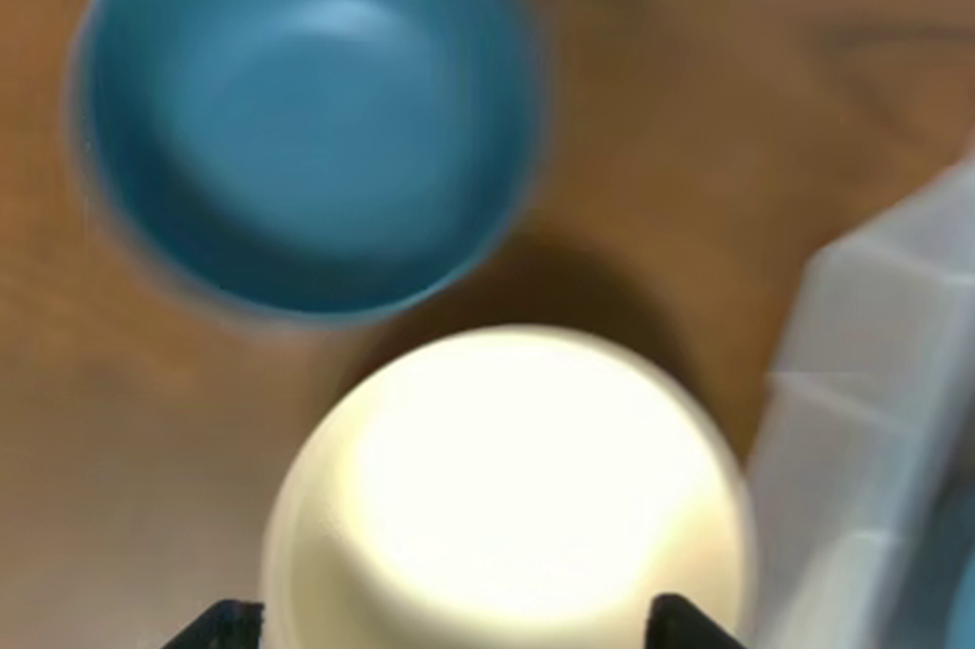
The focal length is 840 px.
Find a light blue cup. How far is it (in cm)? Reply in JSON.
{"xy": [309, 68], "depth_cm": 36.4}
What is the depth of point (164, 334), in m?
0.351
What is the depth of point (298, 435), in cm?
35.3
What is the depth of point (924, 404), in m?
0.235
